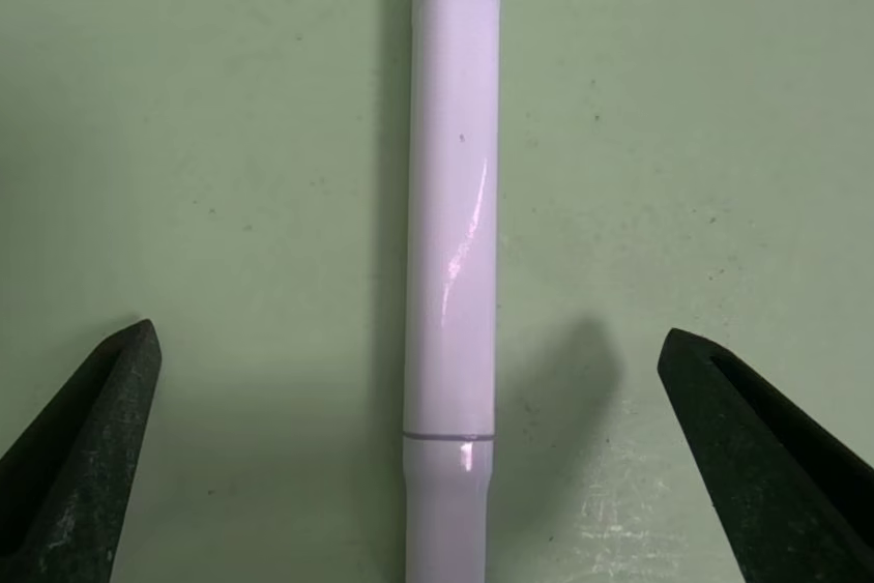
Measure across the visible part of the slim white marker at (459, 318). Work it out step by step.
True span ≈ 1.6 cm
Opposite edges: (407, 317), (495, 319)
Span in pixels = sqrt((495 - 407)^2 + (319 - 317)^2) = 88 px
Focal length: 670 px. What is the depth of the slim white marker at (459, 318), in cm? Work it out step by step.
Depth = focal length * true span / span in pixels = 670 * 1.6 / 88 = 12.2 cm
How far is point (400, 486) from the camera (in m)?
0.130
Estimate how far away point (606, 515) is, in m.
0.136
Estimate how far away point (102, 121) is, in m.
0.123
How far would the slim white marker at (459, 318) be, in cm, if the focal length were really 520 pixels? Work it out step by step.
Depth = focal length * true span / span in pixels = 520 * 1.6 / 88 = 9.5 cm
